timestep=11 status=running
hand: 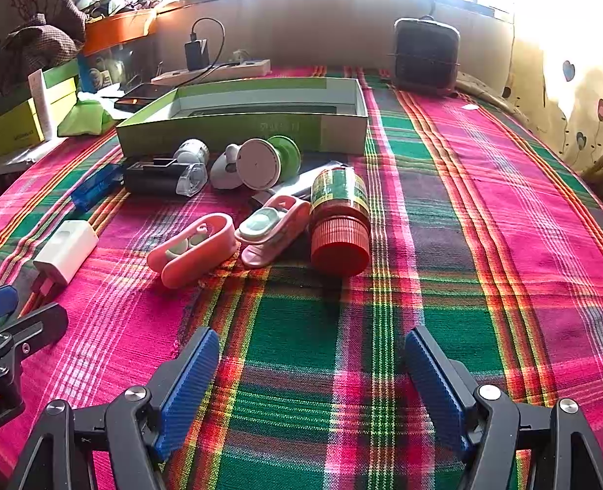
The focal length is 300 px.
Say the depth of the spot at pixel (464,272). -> 148 millimetres
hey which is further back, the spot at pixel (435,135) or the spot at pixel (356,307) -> The spot at pixel (435,135)
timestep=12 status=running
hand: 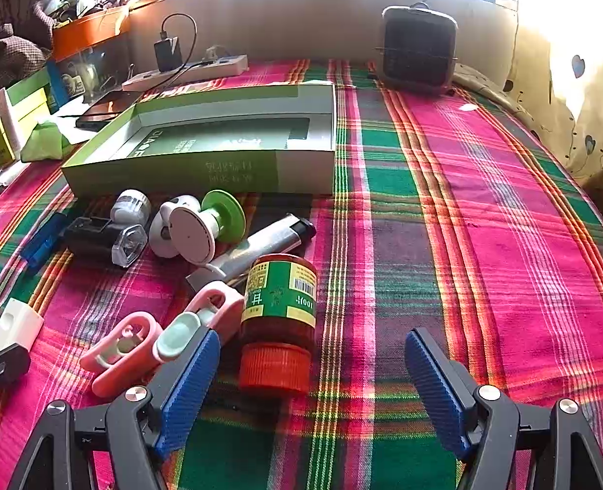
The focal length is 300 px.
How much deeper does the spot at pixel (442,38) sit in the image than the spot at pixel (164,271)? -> 148 millimetres
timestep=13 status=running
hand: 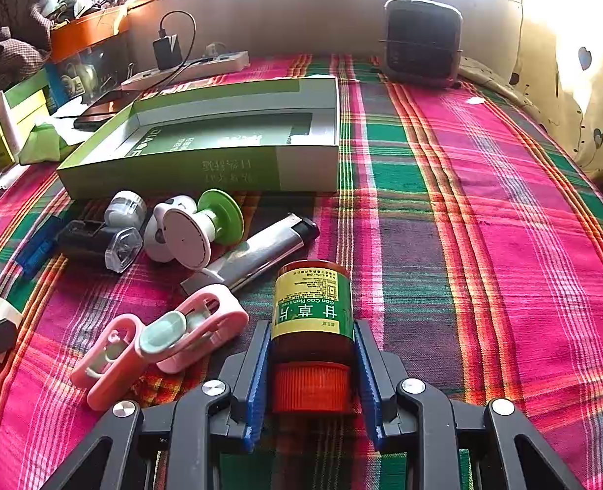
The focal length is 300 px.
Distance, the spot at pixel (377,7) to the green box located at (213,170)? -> 537 millimetres
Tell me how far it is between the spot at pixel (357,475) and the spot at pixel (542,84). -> 684 millimetres
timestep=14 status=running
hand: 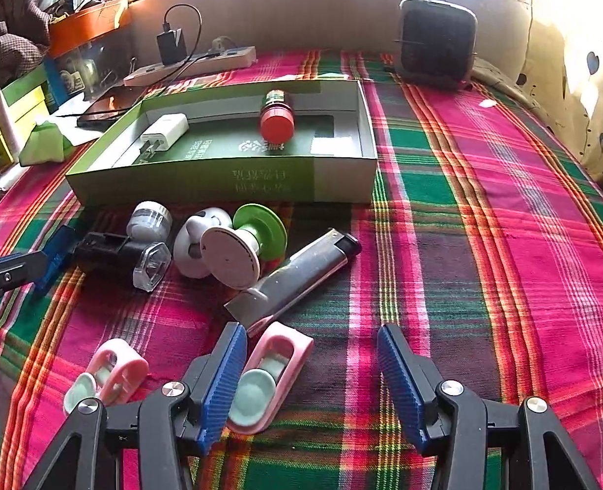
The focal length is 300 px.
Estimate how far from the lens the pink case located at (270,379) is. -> 107 millimetres
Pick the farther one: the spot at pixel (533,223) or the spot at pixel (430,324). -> The spot at pixel (533,223)
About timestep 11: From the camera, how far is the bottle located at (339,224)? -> 136 millimetres
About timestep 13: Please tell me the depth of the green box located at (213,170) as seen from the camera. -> 190 millimetres
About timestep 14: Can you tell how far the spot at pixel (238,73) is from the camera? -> 418 millimetres
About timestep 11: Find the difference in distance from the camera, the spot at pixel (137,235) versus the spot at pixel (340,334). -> 52 millimetres
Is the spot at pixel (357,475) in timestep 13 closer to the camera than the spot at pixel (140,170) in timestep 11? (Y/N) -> Y
